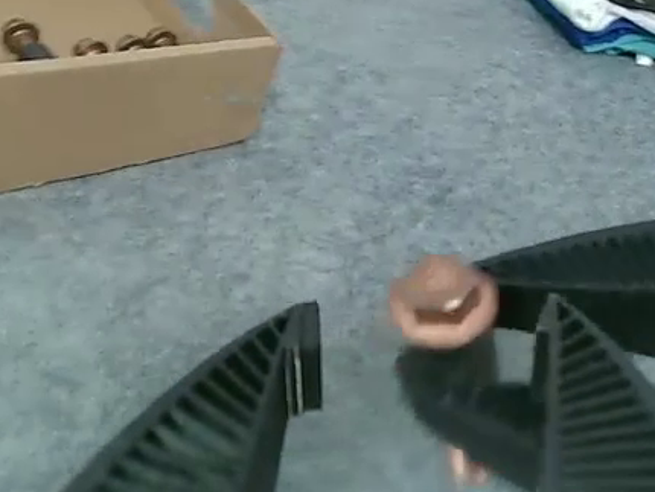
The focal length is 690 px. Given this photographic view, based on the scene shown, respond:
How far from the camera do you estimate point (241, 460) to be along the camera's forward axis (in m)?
0.09

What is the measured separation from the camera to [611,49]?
632mm

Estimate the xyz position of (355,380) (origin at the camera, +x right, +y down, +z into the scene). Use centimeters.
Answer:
(1.3, 5.9, 30.9)

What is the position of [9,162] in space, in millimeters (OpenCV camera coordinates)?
(-139, -37, 310)

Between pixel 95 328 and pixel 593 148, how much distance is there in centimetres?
38.0

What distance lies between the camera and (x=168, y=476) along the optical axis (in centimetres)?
9.0

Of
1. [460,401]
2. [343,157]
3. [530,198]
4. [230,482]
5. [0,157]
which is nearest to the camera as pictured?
[230,482]

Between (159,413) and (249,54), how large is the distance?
0.877ft

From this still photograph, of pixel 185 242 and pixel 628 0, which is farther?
pixel 628 0

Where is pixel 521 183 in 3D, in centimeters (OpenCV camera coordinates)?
(12.8, -4.1, 44.6)

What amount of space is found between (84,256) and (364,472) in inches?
6.00

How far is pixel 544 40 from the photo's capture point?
0.61 m

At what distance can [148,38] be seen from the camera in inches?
15.84

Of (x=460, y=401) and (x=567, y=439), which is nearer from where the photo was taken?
(x=567, y=439)

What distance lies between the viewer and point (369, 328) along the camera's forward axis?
0.33 meters

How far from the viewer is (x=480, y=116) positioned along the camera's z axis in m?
0.49

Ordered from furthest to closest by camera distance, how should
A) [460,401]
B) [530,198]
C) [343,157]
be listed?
[530,198] > [343,157] > [460,401]

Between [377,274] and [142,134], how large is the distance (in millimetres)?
136

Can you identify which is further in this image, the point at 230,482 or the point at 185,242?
the point at 185,242

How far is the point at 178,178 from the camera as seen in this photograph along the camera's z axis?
35.8 centimetres

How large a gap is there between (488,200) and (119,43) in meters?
0.24

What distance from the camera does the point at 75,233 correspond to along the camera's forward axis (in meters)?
0.32
